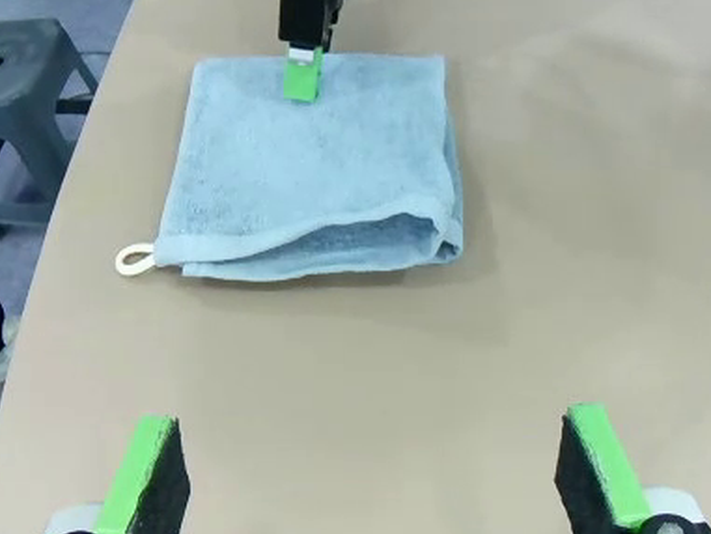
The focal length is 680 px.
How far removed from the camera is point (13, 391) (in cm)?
35.9

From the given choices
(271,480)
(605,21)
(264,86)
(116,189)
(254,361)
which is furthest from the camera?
(605,21)

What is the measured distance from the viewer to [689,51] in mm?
502

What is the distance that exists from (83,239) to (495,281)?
0.26 meters

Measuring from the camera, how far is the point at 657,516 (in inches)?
3.83

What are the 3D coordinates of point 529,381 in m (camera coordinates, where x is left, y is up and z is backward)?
(-0.094, -0.063, -0.357)

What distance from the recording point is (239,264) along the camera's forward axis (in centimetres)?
39.3

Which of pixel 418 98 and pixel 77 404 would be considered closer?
pixel 77 404

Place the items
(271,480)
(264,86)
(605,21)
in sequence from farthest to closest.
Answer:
(605,21)
(264,86)
(271,480)

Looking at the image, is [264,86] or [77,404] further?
[264,86]

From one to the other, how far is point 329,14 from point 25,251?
4.310 ft

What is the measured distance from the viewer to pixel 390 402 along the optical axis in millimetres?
354

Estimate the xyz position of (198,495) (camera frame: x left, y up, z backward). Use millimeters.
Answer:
(81, -118, -329)

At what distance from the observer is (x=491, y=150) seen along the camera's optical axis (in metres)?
0.45

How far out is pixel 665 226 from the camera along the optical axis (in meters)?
0.41

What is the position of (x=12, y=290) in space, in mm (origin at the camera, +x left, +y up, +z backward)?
(782, -58, -1409)

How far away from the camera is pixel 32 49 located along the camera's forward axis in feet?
4.03

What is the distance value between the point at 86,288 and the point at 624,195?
1.146 feet

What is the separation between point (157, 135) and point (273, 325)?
0.18 m

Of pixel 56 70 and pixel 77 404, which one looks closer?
pixel 77 404

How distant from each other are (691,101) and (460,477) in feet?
1.12

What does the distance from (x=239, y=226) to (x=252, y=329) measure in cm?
6.9

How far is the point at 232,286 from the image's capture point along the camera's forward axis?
395 millimetres
